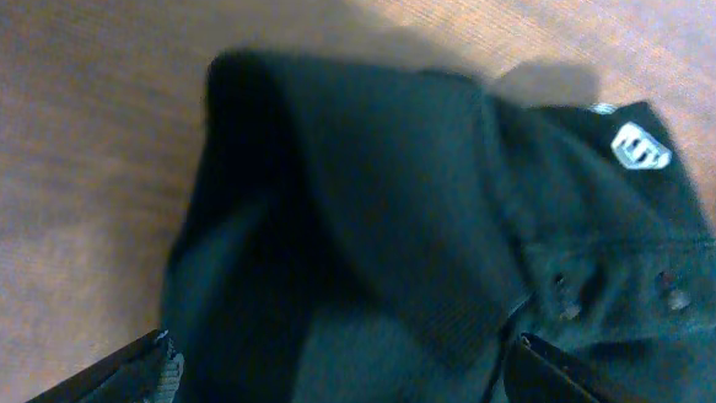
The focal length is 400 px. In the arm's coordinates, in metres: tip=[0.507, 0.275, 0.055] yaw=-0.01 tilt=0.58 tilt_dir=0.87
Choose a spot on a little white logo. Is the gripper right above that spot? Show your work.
Little white logo: at (640, 151)
Going straight down, the gripper lands at: (296, 314)
Offset right in the image ≈ 0.145 m
Offset up in the image ≈ 0.059 m
Image right, in the arm's axes = (cos(yaw), sin(yaw)) = (cos(-0.01), sin(-0.01)) = (1.000, -0.010)
Image up, in the arm's axes = (-sin(yaw), cos(yaw)) = (0.010, 1.000)
Move = offset right × image right + offset up × image up = 0.145 × (1.000, -0.010) + 0.059 × (0.010, 1.000) = (0.146, 0.058) m
New position = tip + move = (0.507, 0.275) + (0.146, 0.058) = (0.653, 0.333) m
Length of the move = √(0.146² + 0.058²) = 0.157 m
Lined up (within 0.02 m)? 0.157 ≥ 0.02, so no
